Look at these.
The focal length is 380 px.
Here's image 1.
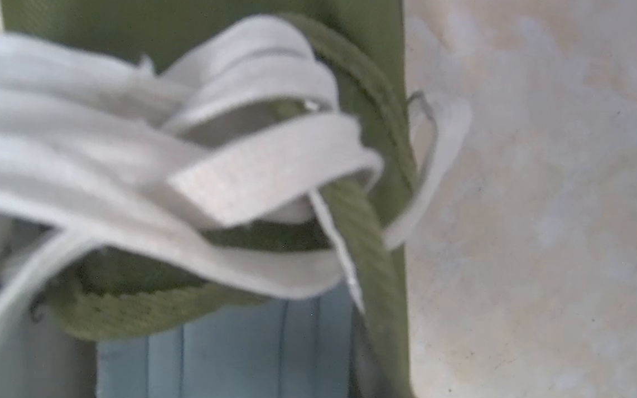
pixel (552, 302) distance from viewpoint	18.3 cm.
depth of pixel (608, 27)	16.8 cm.
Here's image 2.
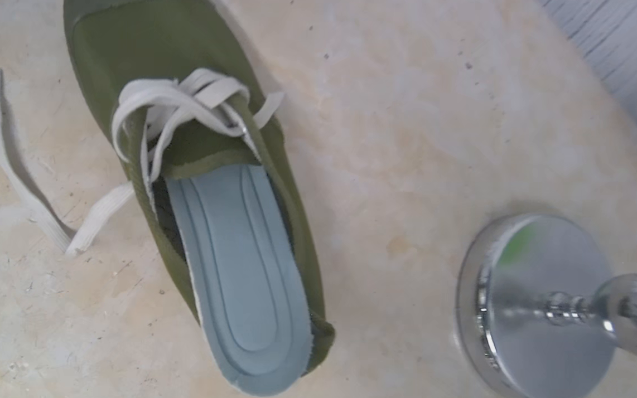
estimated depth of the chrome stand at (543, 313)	33.1 cm.
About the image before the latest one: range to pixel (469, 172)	16.3 cm.
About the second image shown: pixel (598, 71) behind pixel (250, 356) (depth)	27.7 cm.
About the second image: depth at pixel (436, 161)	33.7 cm.
